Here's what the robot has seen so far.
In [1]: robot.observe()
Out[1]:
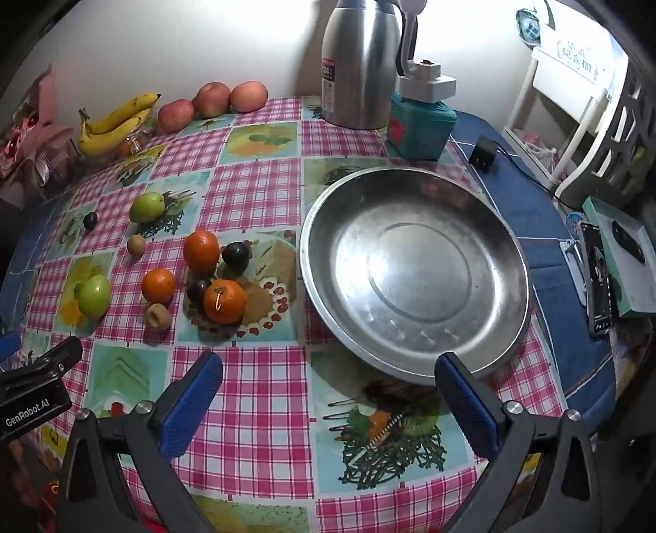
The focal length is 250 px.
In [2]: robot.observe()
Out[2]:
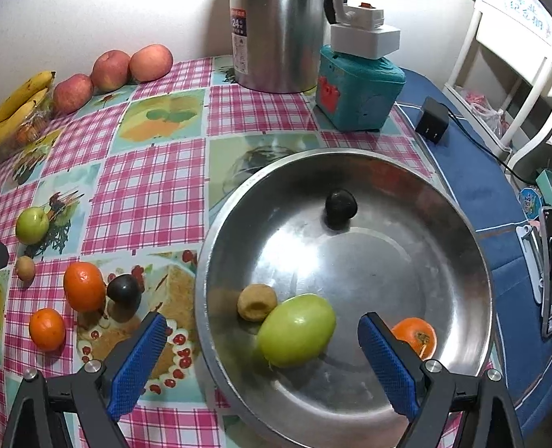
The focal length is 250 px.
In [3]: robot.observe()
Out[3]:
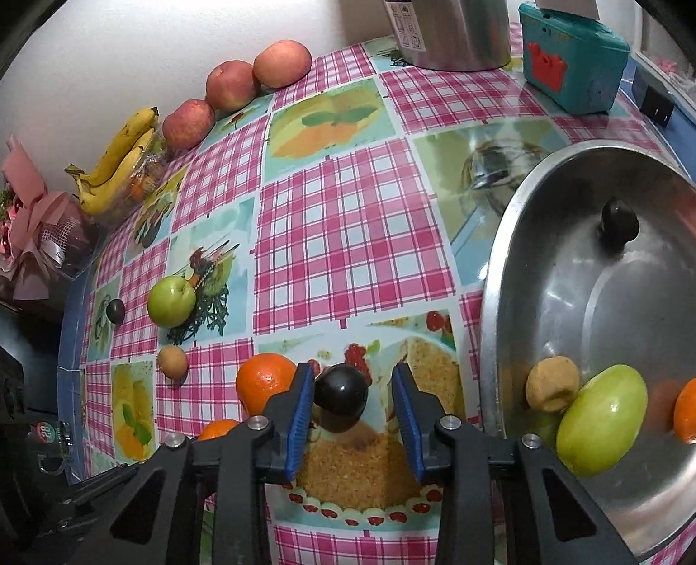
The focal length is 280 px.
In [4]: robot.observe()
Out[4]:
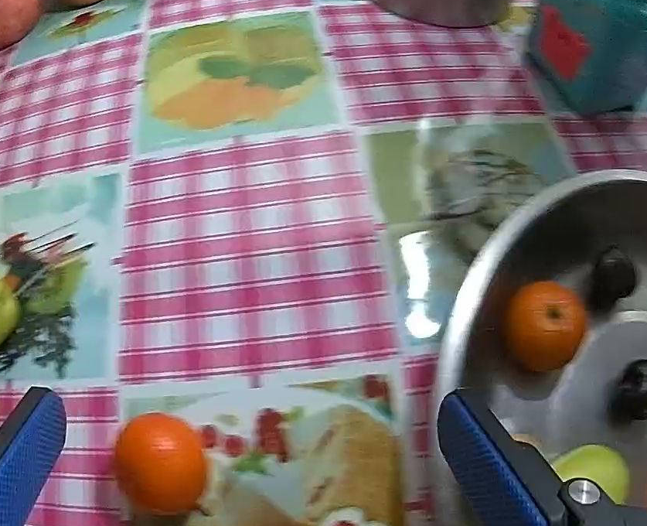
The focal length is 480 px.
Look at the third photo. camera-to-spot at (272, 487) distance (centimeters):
12.6
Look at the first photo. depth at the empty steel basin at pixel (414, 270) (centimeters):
23.4
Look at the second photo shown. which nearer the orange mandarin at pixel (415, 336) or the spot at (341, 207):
orange mandarin at pixel (415, 336)
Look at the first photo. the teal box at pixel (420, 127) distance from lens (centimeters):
26.6
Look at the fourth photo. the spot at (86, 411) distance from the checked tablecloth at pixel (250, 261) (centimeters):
10.1
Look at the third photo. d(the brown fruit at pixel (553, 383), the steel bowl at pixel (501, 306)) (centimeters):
4.1
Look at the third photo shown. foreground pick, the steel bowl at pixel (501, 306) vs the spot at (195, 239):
steel bowl at pixel (501, 306)
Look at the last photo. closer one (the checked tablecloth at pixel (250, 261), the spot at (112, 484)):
spot at (112, 484)
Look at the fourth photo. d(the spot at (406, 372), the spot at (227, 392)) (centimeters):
7.5
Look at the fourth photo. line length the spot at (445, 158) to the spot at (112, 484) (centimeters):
22.1
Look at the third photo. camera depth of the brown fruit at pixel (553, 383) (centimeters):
8.3
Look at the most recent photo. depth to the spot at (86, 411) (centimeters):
18.3
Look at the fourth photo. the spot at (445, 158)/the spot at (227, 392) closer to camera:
spot at (227, 392)
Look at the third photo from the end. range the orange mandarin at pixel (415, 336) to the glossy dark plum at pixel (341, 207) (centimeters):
11.0
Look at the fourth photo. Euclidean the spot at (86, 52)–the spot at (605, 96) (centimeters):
34.7
